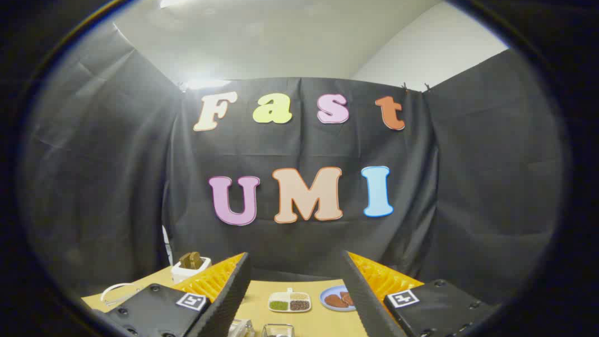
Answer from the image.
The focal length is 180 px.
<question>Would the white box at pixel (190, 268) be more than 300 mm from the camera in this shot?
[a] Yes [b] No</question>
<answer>[a]</answer>
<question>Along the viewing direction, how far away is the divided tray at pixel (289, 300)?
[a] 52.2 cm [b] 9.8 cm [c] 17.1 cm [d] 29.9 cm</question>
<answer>[a]</answer>
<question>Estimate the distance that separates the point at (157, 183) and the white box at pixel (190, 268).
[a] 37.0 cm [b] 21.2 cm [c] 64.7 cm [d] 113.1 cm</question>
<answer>[c]</answer>
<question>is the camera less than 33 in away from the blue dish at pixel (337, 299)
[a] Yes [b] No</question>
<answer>[a]</answer>
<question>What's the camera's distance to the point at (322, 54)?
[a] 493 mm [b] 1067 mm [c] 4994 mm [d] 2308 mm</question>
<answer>[d]</answer>
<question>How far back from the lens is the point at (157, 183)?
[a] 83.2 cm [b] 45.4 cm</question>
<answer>[a]</answer>
